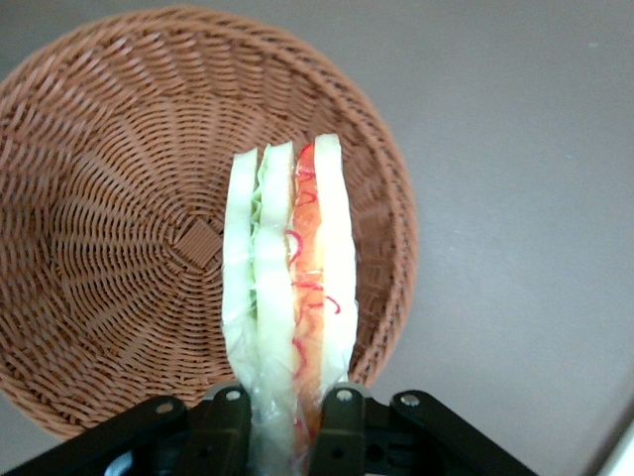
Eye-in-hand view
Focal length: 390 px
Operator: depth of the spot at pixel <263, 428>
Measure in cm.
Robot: 11.9 cm
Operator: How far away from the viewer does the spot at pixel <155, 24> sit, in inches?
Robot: 8.9 in
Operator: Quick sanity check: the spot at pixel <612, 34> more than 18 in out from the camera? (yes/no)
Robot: No
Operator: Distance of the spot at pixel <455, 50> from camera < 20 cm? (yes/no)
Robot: No
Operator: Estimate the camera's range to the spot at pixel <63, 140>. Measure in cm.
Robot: 26.1 cm
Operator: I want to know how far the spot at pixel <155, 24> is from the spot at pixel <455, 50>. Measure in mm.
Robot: 215 mm
